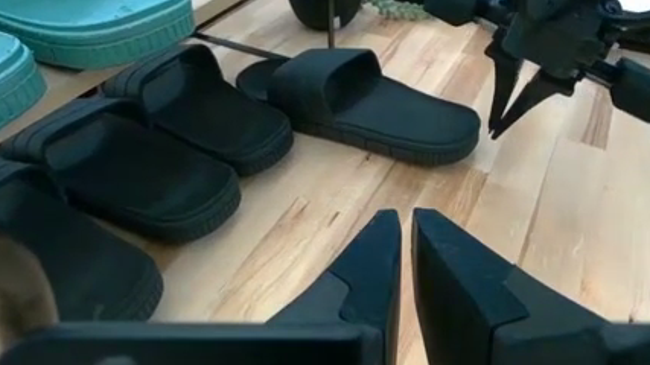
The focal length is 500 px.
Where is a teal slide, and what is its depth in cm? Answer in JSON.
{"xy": [92, 12], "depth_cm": 27.0}
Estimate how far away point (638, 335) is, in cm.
3.5
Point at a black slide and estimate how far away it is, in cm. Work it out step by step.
Location: (346, 104)
Edges: (249, 66), (478, 132)
Size in the image = √((478 − 249)² + (132 − 66)²) = 238 px
Actual size ≈ 24.2 cm
Distance from the camera = focal length × actual size ÷ size in the image = 500 × 24.2 ÷ 238 = 50.8 cm
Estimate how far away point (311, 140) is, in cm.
46.4
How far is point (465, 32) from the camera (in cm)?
63.9
